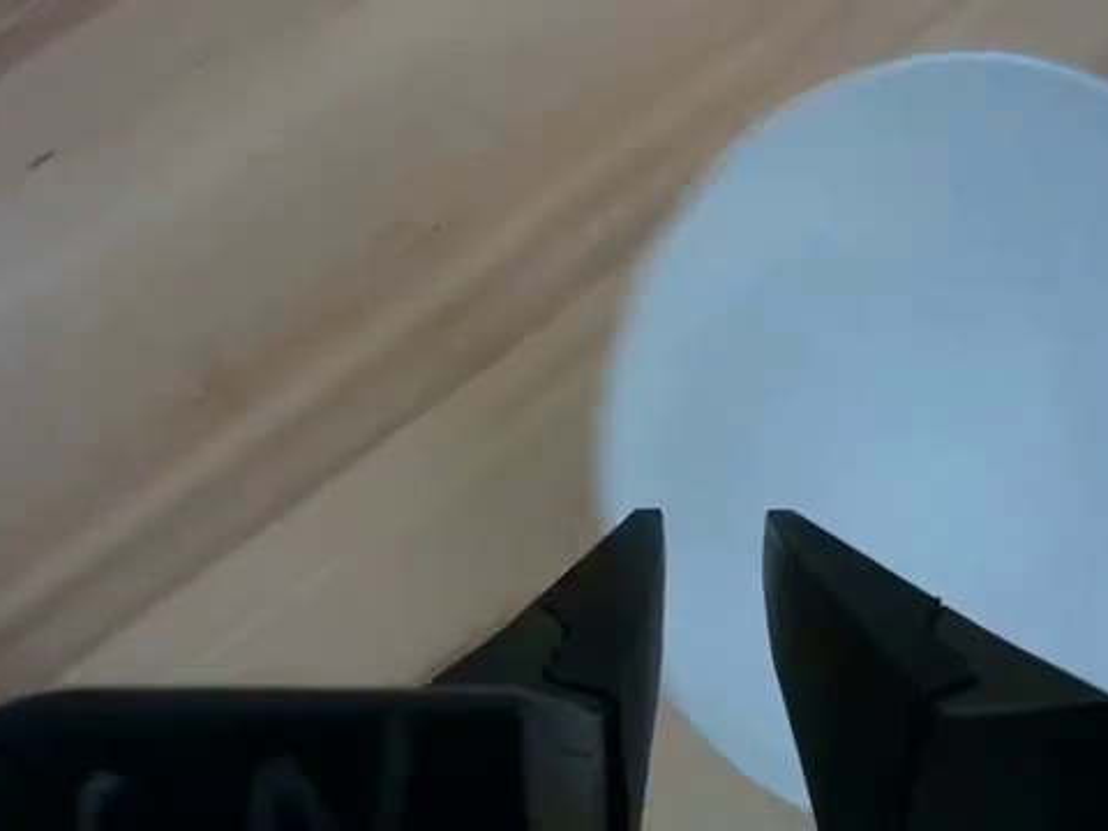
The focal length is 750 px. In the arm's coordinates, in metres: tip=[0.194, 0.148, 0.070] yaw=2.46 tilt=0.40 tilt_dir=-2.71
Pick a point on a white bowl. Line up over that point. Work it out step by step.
White bowl: pixel (963, 356)
Where the gripper would land: (639, 500)
Offset right in the image: about 0.091 m
Offset up in the image: about 0.037 m
Image right, in the arm's axes = (cos(yaw), sin(yaw)) = (cos(2.46), sin(2.46)) = (-0.777, 0.630)
Image up, in the arm's axes = (-sin(yaw), cos(yaw)) = (-0.630, -0.777)
Move = offset right * image right + offset up * image up = 0.091 * (-0.777, 0.630) + 0.037 * (-0.630, -0.777) = (-0.094, 0.029) m
Goal = tip + move = (0.194, 0.148) + (-0.094, 0.029) = (0.100, 0.177) m
Distance to move = sqrt((-0.094)^2 + 0.029^2) = 0.098 m
Already lined up (within 0.02 m)? 0.098 >= 0.02, so no
